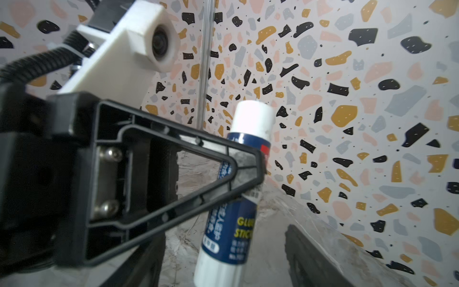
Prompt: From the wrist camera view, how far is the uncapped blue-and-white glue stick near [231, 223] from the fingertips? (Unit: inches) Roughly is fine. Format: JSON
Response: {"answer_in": 1}

